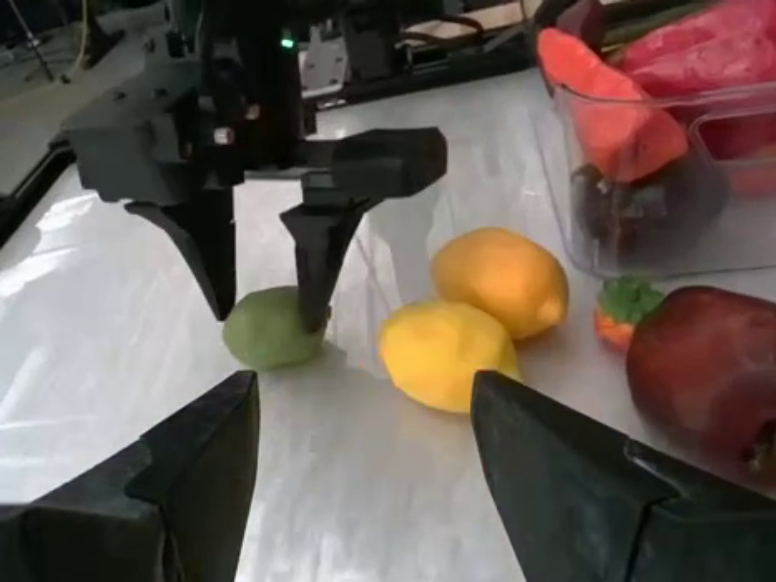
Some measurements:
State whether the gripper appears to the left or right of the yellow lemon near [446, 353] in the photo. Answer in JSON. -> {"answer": "left"}
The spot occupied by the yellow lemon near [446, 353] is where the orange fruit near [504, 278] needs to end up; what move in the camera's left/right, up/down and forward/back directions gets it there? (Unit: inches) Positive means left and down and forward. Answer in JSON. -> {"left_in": 1.2, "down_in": 1.3, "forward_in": -0.7}
